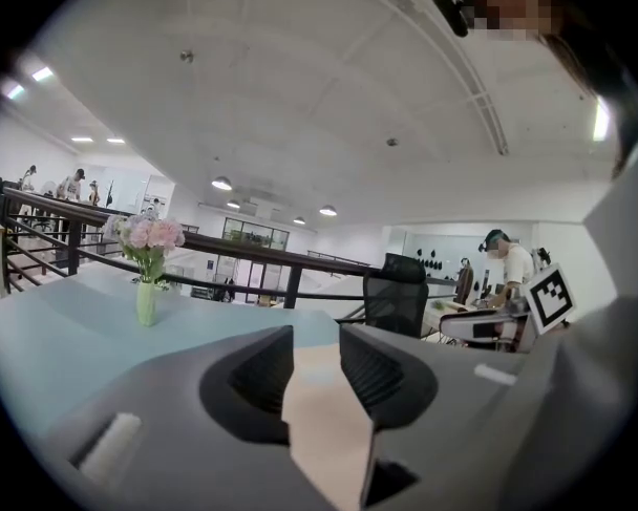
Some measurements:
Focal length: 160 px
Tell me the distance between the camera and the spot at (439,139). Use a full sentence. The camera depth at the spot at (439,139) is 209 centimeters.
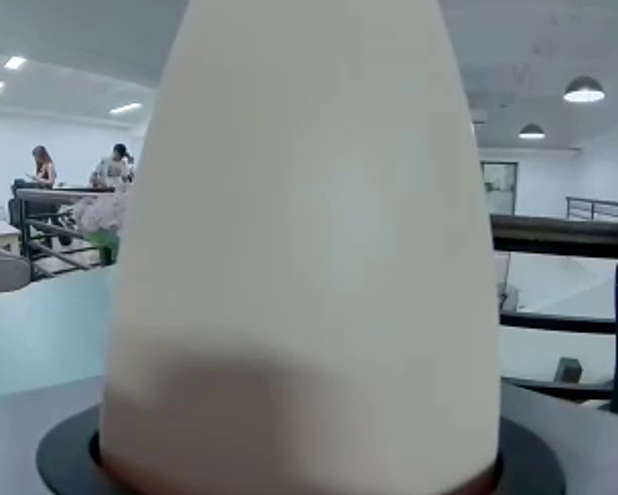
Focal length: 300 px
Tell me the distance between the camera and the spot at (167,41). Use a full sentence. The camera depth at the spot at (167,41) is 249 centimeters.
